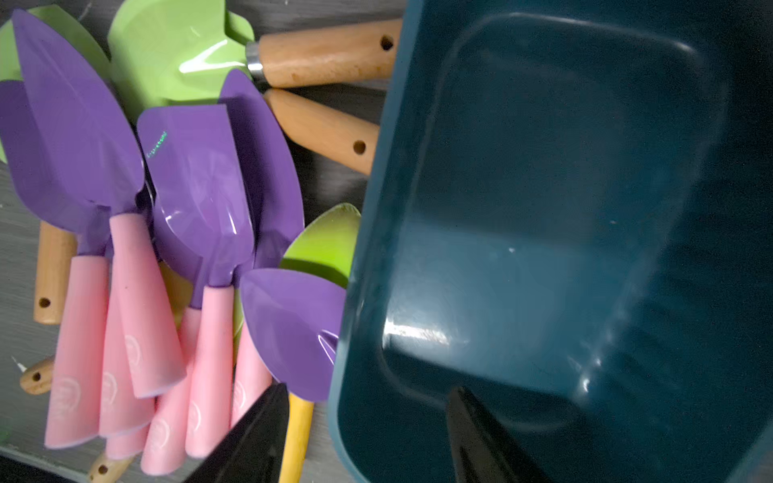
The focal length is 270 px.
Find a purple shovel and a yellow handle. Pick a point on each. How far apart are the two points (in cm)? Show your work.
Purple shovel: pixel (186, 136), depth ≈ 15.3 cm
Yellow handle: pixel (336, 135), depth ≈ 13.3 cm
Difference across the image ≈ 8.8 cm
Depth difference = 15.3 - 13.3 = 2.0 cm
Total distance = √(difference across the image² + depth difference²) = √(8.8² + 2.0²) = 9.0 cm
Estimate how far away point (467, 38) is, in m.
0.139
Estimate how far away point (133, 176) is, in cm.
16.7
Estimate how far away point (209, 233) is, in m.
0.173
